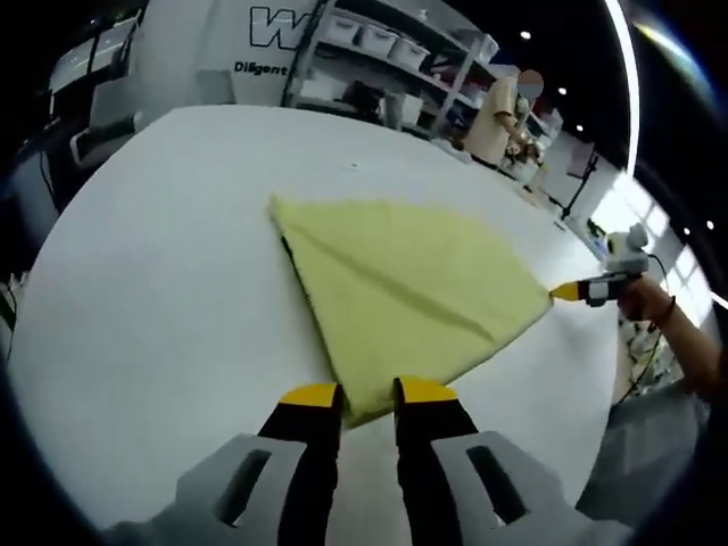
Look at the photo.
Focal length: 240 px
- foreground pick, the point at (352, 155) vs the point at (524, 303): point at (524, 303)
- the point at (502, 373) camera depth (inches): 7
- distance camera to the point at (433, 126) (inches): 86
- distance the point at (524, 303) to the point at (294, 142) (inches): 19
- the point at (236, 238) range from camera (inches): 7
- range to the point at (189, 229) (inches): 7
